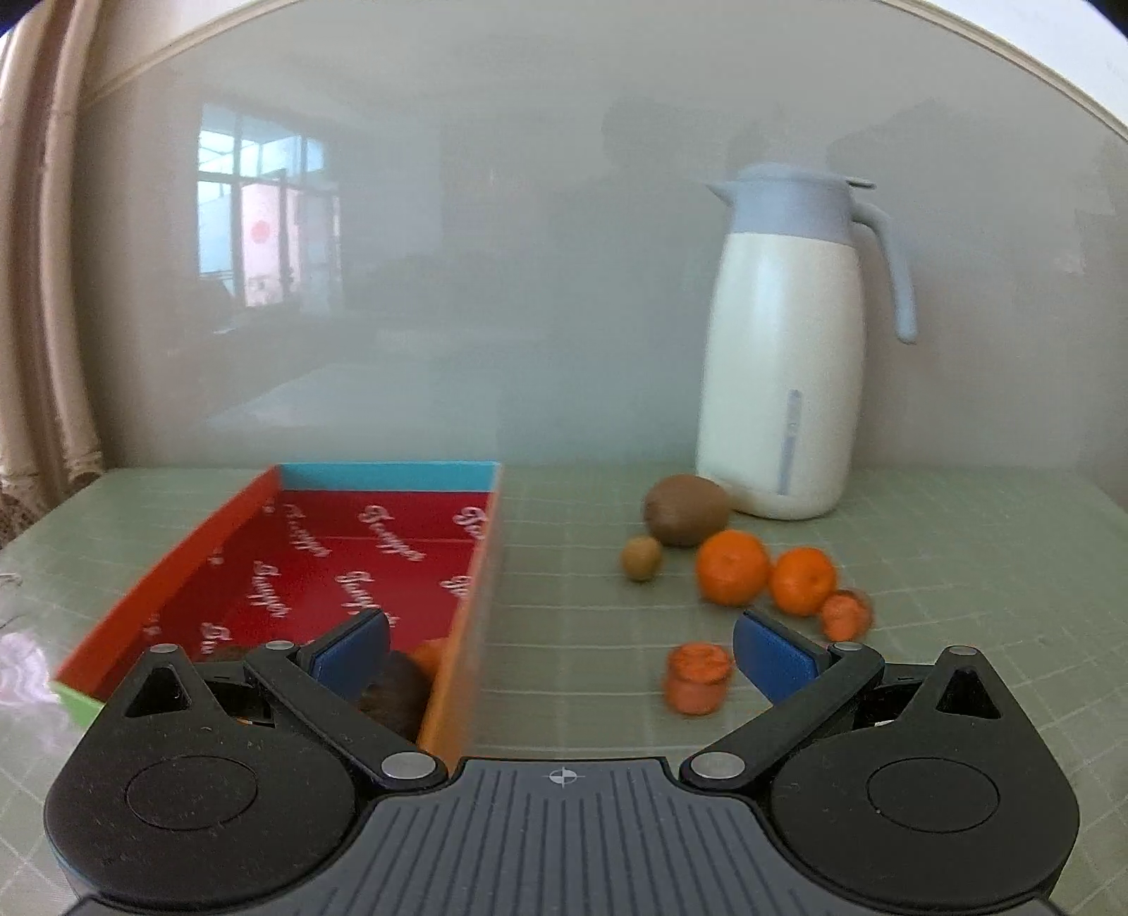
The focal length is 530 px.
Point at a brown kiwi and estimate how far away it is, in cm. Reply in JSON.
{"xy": [686, 509], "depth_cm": 32.8}
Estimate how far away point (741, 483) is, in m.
0.373
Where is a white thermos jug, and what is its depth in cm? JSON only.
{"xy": [783, 346], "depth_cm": 32.9}
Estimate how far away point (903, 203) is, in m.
0.378
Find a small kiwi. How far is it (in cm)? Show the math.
Position in the image: (640, 559)
Edge pixels: (641, 535), (641, 583)
Apparent span = 583 − 535 = 48 px
Actual span ≈ 2.8 cm
Distance = focal length × actual span ÷ apparent span = 530 × 2.8 ÷ 48 = 30.9 cm
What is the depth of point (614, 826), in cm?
5.0
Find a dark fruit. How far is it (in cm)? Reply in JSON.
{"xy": [395, 695], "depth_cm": 17.9}
